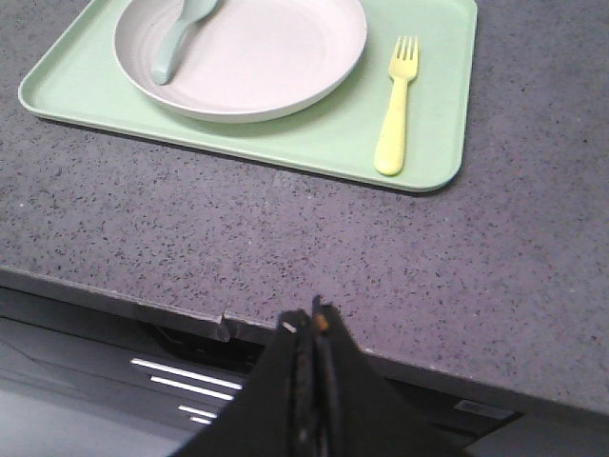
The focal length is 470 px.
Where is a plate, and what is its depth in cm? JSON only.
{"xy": [263, 59], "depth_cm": 43.7}
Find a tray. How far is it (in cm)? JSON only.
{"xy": [77, 85], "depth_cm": 42.1}
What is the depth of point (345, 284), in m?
0.315
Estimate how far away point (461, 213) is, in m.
0.345
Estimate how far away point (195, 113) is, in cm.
36.2
